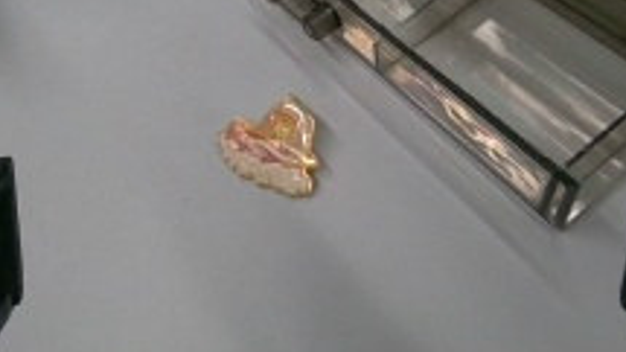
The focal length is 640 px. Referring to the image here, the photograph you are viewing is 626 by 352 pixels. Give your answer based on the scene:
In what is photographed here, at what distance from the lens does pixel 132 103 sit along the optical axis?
23.9 centimetres

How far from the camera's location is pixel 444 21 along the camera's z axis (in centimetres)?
23.4

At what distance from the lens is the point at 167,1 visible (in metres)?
0.262

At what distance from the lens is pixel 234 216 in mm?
210

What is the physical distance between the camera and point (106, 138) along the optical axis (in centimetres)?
23.3

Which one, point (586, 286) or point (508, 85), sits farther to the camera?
point (508, 85)

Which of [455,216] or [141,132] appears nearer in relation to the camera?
[455,216]

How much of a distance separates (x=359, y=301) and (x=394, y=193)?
3.7cm

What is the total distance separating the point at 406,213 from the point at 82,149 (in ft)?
0.396

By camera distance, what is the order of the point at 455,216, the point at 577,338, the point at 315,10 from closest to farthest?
1. the point at 577,338
2. the point at 455,216
3. the point at 315,10

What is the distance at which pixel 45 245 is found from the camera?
0.703 ft

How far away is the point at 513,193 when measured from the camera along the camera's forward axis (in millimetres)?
201

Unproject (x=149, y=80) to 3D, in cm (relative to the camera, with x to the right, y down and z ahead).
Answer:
(-6.4, -3.8, 24.3)

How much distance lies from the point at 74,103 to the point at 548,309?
0.597ft

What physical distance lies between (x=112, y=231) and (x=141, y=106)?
51 millimetres

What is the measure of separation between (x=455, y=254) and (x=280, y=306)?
0.178 feet

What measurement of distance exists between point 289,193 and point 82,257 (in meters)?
0.073

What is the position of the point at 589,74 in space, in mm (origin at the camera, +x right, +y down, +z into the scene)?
(91, -34, 216)

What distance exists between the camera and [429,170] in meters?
0.209

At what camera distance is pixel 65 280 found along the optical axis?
0.208 meters

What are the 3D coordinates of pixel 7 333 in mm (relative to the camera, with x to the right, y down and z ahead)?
(-100, 51, 201)

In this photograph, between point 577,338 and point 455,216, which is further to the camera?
point 455,216

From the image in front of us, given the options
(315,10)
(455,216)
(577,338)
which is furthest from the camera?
(315,10)
